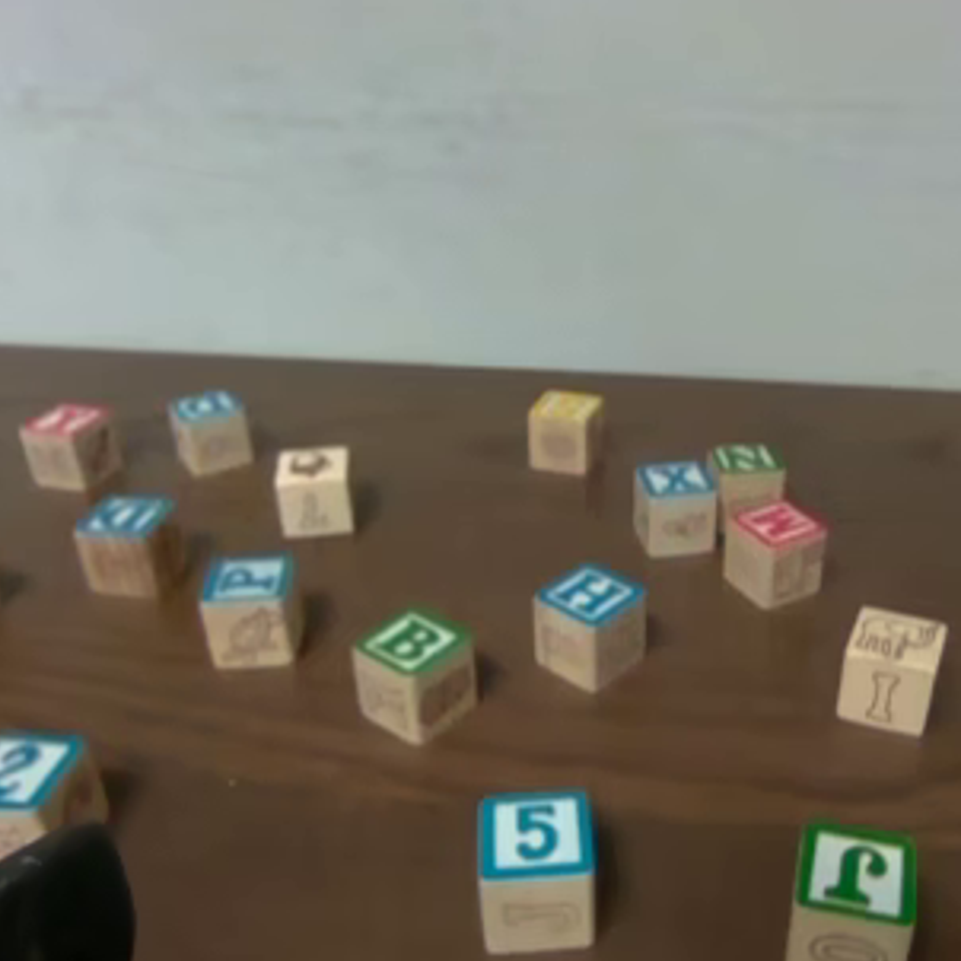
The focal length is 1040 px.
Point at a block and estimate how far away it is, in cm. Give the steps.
Pixel: (860, 863)
Endpoints: (792, 902), (915, 921)
Span in pixels = sqrt((915 - 792)^2 + (921 - 902)^2) = 124 px
Real span: about 3.0 cm
Depth = focal length * real span / span in pixels = 1040 * 3.0 / 124 = 25.2 cm
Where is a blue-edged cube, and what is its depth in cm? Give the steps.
Pixel: (249, 609)
Endpoints: (251, 558), (251, 666)
Span in pixels = 666 - 558 = 108 px
Real span: about 4.0 cm
Depth = focal length * real span / span in pixels = 1040 * 4.0 / 108 = 38.5 cm
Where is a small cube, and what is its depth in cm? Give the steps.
Pixel: (590, 606)
Endpoints: (590, 564), (590, 688)
Span in pixels = 688 - 564 = 124 px
Real span: about 4.6 cm
Depth = focal length * real span / span in pixels = 1040 * 4.6 / 124 = 38.6 cm
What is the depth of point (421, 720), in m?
0.343
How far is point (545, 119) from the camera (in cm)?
55.5
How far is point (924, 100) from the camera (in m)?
0.532
